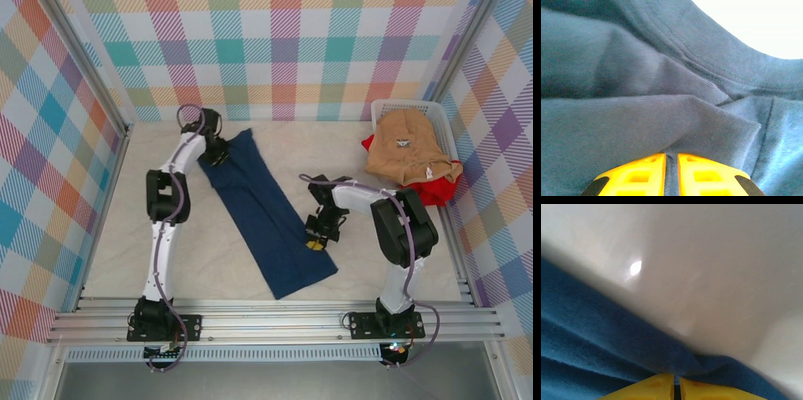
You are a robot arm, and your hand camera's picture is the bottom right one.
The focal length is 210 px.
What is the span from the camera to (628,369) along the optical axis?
0.084 metres

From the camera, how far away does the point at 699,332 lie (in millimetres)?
68

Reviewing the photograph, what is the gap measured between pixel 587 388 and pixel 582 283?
0.251ft

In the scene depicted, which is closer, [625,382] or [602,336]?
[602,336]

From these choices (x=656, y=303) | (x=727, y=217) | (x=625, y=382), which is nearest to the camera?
(x=727, y=217)

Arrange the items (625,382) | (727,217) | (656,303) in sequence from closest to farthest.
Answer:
(727,217) → (656,303) → (625,382)

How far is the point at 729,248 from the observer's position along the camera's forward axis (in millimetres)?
45

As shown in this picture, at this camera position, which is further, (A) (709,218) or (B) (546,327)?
(B) (546,327)

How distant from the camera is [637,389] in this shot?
0.238 feet

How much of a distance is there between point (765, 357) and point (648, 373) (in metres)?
0.044

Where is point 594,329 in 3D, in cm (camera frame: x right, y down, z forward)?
(-2.5, 0.9, 6.8)

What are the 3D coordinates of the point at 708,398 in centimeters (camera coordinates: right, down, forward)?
(1.2, 3.2, 6.8)

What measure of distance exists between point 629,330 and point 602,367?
27mm

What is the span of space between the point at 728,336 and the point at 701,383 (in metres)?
0.022

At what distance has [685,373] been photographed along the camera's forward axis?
0.254 ft

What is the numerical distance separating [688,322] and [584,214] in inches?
1.57

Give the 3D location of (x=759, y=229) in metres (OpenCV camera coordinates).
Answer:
(0.017, -0.014, 0.040)

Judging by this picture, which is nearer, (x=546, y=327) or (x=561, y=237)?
(x=561, y=237)

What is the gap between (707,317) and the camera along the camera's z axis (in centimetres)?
6.2

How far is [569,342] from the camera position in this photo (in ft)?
0.255

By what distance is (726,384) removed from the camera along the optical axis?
0.245 feet

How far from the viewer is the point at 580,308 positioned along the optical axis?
0.064 meters
